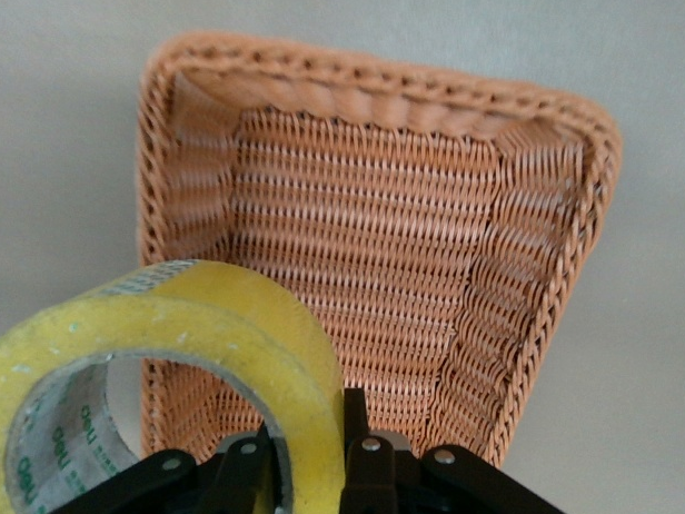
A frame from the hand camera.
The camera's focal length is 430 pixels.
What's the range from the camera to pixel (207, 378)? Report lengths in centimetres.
32.3 cm
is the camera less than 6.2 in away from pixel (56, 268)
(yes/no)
No
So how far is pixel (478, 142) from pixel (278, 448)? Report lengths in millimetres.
218 mm
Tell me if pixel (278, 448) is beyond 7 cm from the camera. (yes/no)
Yes
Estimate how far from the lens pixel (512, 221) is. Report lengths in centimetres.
27.0 cm
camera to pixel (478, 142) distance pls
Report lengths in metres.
0.267 m
